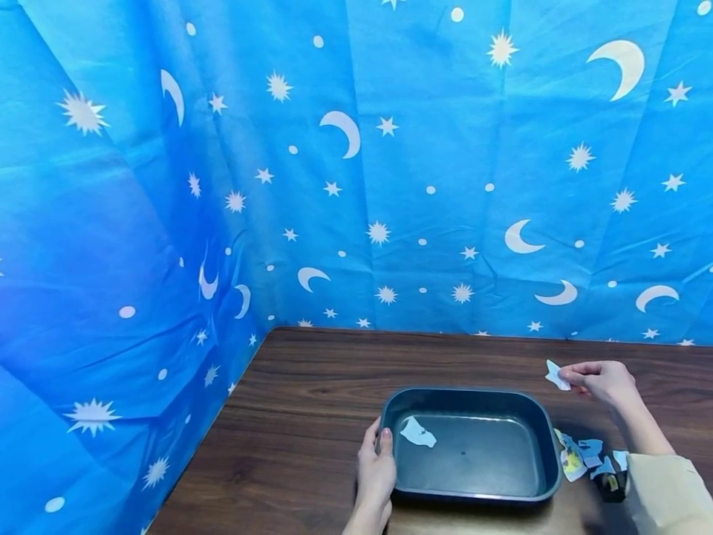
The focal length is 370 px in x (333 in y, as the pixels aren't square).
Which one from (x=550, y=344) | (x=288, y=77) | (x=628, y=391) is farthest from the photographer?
(x=550, y=344)

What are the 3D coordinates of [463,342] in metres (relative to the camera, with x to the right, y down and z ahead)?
(0.218, 0.168, 0.720)

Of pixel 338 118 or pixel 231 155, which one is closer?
pixel 338 118

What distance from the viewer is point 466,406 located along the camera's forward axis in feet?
1.912

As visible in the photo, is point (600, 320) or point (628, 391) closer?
point (628, 391)

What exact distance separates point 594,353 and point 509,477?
0.308 metres

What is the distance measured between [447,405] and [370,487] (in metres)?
0.214

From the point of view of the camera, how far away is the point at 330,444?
0.590 m

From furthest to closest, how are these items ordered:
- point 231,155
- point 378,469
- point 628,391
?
point 231,155 > point 378,469 > point 628,391

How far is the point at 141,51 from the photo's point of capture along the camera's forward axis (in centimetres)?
40.3

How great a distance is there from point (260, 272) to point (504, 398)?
50.2 centimetres

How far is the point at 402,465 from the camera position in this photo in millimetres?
533

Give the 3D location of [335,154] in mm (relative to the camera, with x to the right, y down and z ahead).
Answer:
(-31, -194, 570)

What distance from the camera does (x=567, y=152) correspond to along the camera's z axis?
47.3 cm

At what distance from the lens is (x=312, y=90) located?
52.5 cm

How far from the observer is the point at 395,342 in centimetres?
75.5

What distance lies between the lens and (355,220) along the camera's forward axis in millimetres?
628

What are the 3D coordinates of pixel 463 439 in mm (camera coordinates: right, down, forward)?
(166, 295, 551)

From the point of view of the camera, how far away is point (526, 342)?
701 mm

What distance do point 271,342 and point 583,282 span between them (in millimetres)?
631

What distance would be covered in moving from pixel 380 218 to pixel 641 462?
1.585 ft

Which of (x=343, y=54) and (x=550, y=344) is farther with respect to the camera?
(x=550, y=344)

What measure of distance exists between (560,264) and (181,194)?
0.574 metres
